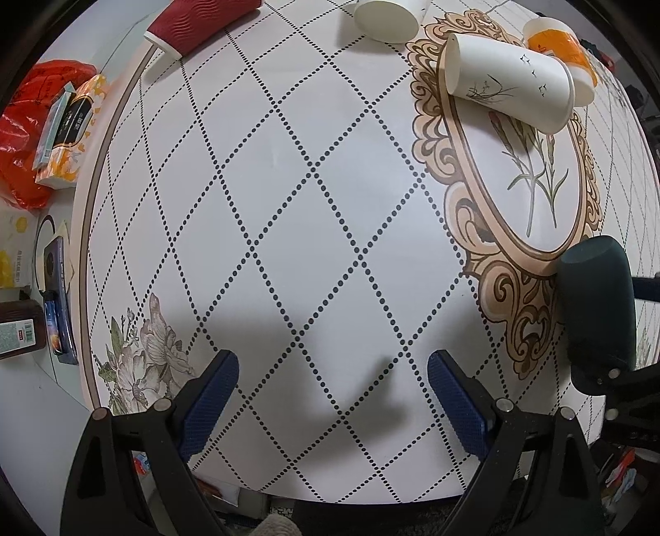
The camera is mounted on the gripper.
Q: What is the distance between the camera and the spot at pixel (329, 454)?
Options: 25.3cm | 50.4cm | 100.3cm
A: 25.3cm
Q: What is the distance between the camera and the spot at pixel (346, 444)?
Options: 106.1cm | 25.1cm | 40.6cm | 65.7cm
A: 25.1cm
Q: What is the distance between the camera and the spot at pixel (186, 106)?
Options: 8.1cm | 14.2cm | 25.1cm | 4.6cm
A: 25.1cm
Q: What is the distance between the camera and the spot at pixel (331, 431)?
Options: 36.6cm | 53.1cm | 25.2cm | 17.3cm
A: 25.2cm
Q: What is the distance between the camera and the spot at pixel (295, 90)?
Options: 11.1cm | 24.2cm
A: 24.2cm
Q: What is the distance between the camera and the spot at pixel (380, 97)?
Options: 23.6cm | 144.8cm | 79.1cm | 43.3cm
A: 23.6cm
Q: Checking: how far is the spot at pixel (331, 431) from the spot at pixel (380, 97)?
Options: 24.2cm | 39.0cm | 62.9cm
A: 39.0cm
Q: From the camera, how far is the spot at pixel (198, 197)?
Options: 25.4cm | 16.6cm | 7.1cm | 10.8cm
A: 25.4cm
